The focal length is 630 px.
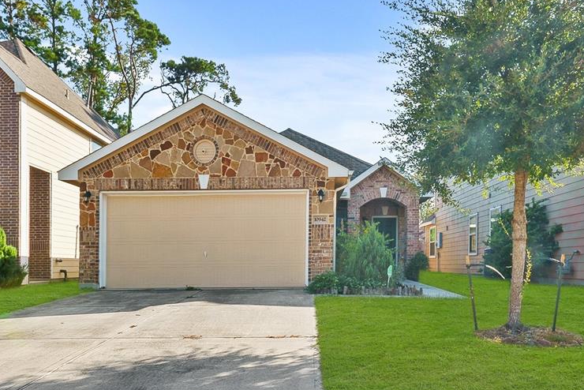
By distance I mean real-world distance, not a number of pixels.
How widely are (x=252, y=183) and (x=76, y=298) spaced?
4.54 meters

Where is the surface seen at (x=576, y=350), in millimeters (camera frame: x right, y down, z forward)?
(3211, 1751, 7458)

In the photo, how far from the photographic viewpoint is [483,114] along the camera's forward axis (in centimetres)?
779

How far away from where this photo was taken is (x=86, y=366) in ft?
22.4

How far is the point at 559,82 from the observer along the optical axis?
7.84 meters

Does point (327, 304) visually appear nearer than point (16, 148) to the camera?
Yes

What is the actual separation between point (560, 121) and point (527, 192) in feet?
37.9

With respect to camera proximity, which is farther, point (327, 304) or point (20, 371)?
point (327, 304)

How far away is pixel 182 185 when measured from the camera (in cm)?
1439

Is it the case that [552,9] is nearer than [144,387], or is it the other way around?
[144,387]

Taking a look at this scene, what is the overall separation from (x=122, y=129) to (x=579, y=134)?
2918 centimetres

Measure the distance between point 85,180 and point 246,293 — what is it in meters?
4.63

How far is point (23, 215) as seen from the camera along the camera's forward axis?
16762 millimetres

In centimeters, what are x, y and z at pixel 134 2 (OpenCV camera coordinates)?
(-852, -1040, 3359)

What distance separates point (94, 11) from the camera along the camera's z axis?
106 ft

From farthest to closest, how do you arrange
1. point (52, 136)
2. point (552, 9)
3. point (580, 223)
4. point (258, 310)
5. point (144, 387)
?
point (52, 136) > point (580, 223) > point (258, 310) > point (552, 9) > point (144, 387)

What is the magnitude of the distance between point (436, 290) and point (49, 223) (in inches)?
438

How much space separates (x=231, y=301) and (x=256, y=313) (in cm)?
177

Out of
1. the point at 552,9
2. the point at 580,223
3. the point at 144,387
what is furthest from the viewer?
the point at 580,223

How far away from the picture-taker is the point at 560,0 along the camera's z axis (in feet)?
26.5

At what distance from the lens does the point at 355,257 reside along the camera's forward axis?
13.9 m

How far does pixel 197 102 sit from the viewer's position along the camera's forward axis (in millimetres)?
14295

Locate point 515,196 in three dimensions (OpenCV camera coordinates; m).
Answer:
(3.02, 0.01, 8.79)
